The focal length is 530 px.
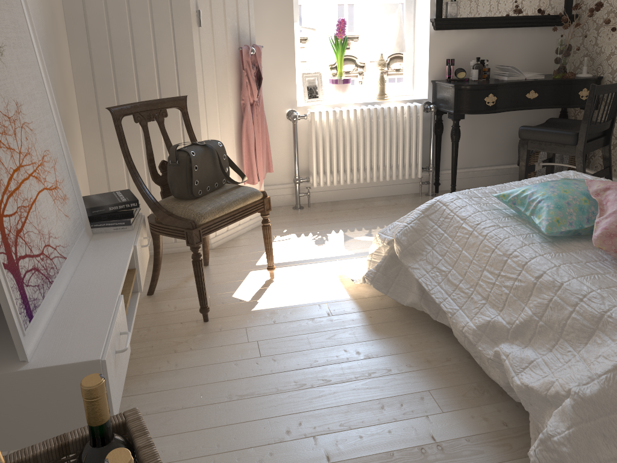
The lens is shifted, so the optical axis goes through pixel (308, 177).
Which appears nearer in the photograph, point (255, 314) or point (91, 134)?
point (255, 314)

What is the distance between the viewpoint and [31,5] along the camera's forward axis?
6.83 ft

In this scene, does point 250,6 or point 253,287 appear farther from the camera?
point 250,6

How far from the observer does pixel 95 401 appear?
0.82m

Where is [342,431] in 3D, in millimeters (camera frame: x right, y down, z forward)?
(104, 772, 1620)

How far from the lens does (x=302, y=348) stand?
2.05 meters

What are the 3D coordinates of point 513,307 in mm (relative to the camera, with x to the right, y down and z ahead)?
(618, 390, 1606)

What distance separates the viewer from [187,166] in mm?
2277

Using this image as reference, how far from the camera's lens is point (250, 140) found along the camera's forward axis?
10.2 ft

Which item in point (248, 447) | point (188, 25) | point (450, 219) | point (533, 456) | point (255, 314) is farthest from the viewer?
point (188, 25)

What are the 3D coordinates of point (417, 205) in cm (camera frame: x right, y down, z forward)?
(76, 19, 368)

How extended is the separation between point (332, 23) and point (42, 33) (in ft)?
6.84

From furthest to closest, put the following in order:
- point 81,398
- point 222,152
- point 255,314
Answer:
point 222,152 > point 255,314 > point 81,398

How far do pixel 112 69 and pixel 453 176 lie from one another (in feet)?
7.42

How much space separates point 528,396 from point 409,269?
773mm

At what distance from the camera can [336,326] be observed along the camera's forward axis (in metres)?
2.20

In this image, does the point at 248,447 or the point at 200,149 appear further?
the point at 200,149

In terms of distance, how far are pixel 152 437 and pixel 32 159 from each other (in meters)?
0.91

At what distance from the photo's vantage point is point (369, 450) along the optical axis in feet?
5.06

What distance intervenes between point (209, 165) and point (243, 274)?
643 millimetres

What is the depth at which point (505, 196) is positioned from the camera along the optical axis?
1.95m

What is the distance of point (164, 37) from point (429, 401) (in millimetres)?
2087

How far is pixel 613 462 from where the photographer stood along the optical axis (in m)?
1.07
